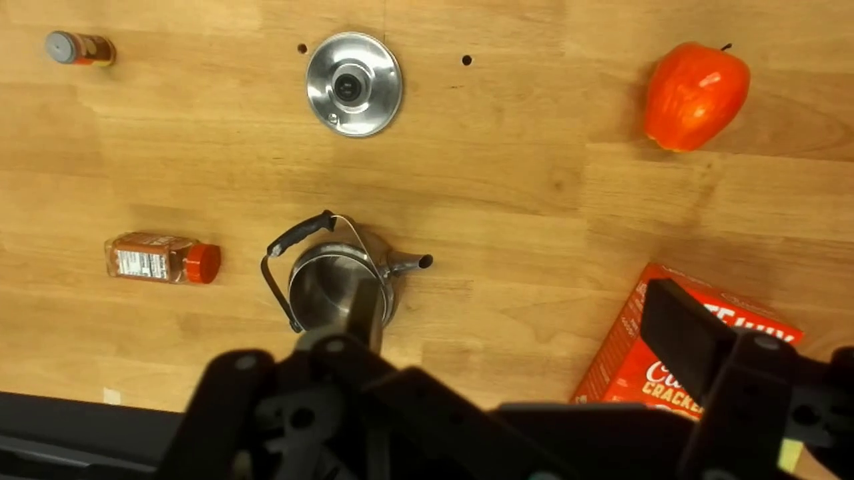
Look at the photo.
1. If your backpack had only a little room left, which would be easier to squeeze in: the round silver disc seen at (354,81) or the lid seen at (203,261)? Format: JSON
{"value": "the lid"}
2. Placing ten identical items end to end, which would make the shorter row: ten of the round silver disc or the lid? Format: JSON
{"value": "the lid"}
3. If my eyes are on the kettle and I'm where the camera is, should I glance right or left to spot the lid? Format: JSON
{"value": "left"}
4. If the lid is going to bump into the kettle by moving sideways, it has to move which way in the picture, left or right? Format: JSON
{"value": "right"}
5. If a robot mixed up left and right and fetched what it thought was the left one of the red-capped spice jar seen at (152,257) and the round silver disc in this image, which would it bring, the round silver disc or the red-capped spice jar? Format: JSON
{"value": "the round silver disc"}
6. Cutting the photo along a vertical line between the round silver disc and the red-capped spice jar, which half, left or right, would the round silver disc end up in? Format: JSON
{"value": "right"}
